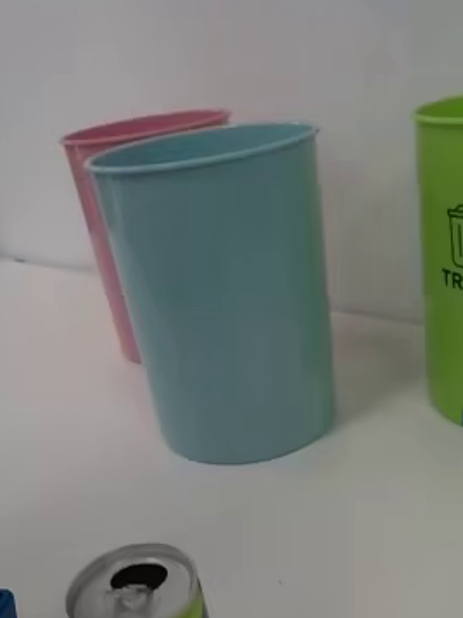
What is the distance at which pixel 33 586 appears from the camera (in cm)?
41.0

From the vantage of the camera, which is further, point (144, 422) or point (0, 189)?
point (0, 189)

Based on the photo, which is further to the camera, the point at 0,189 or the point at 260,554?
the point at 0,189

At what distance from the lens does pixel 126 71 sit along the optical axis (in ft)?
2.778

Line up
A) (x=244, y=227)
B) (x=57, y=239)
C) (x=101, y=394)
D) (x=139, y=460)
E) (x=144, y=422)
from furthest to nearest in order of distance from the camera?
1. (x=57, y=239)
2. (x=101, y=394)
3. (x=144, y=422)
4. (x=139, y=460)
5. (x=244, y=227)

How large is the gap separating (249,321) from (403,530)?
17.0cm

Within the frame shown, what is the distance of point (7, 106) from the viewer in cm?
103.6

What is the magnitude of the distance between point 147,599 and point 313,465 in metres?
0.255

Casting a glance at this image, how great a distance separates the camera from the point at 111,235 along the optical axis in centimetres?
48.0

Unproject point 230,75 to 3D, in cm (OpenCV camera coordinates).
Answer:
(0.0, -24.0, 74.7)

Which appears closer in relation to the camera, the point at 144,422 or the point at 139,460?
the point at 139,460

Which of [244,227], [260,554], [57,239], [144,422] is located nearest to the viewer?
[260,554]

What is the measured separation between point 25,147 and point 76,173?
1.425 feet

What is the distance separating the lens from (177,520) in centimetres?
45.1

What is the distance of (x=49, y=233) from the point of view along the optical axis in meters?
1.097

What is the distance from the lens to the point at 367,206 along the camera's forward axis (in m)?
0.693

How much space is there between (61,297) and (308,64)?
0.474 meters

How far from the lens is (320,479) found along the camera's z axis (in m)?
0.470

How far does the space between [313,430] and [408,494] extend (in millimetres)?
100

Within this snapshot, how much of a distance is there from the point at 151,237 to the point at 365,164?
0.307 metres

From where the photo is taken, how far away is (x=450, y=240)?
1.497ft

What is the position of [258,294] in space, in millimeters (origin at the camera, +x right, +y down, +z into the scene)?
(18, -9, 461)

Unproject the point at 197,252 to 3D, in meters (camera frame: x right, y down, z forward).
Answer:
(-0.021, -0.034, 0.444)
